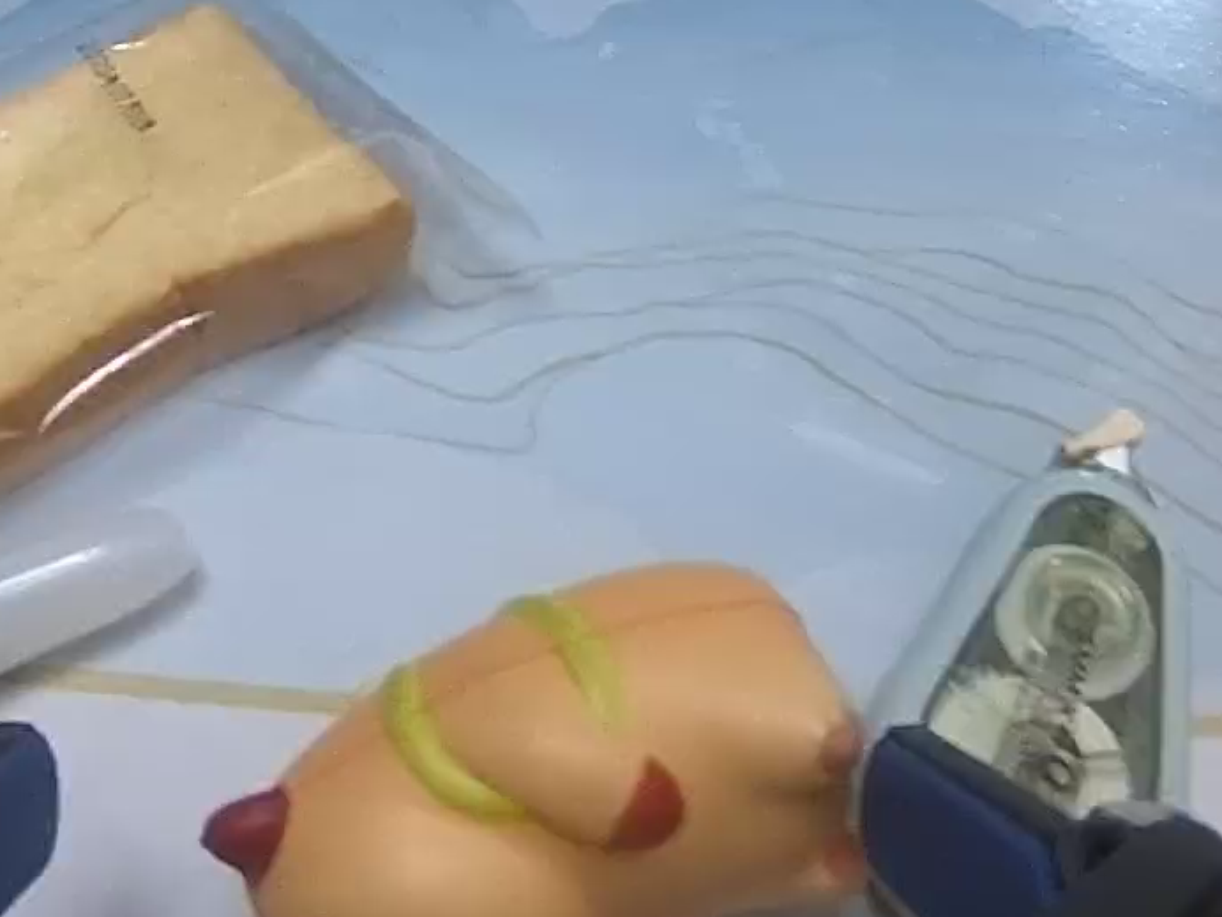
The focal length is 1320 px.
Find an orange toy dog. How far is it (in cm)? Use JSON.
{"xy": [618, 765], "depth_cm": 13.9}
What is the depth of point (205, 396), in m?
0.229
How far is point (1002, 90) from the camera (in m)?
0.285
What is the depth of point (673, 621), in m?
0.150
